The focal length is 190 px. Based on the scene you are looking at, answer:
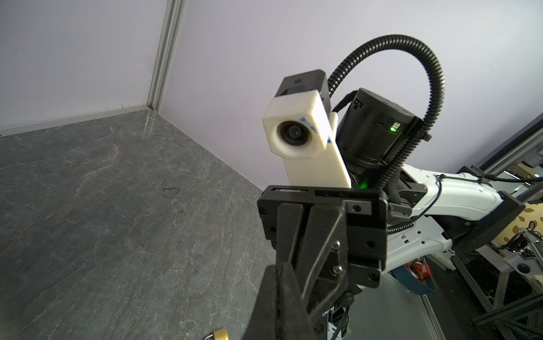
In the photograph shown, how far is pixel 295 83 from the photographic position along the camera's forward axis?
0.116 meters

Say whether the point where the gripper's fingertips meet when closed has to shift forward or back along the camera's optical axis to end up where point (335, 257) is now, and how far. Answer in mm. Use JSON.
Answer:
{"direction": "forward", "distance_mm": 33}

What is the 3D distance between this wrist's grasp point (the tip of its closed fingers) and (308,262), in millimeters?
25

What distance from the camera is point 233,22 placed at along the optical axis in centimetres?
58.4

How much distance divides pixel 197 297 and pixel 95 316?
14.6cm

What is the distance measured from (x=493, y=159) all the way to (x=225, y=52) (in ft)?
2.826

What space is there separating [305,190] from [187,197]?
0.443 metres

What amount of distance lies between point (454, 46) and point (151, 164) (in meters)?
0.853

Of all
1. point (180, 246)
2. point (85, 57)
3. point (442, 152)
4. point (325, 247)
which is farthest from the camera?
point (442, 152)

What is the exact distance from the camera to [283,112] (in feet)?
0.343

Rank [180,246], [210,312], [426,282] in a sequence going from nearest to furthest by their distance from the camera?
[210,312]
[180,246]
[426,282]

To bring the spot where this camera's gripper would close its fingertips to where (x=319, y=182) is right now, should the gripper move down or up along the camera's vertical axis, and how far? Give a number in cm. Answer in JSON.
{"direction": "up", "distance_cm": 4.0}

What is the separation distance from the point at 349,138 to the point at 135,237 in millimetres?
429

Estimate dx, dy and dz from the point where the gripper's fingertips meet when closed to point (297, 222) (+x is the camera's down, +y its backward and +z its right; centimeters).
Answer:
(-1.6, -3.6, 1.6)

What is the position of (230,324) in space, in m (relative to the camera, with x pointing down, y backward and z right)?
(0.278, -0.362, -0.084)

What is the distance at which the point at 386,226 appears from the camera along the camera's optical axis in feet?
0.442

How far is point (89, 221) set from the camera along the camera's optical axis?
0.357 metres

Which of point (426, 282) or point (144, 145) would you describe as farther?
point (426, 282)

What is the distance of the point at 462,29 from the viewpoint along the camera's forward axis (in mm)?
476

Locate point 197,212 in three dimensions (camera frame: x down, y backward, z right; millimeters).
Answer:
(109, -495, -200)

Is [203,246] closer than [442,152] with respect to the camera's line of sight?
Yes

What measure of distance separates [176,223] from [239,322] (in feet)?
0.778

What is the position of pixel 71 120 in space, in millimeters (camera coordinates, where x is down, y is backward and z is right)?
(-112, -486, -521)

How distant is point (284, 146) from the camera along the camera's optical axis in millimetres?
118

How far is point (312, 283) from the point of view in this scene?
0.345 feet

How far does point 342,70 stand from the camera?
0.137 m
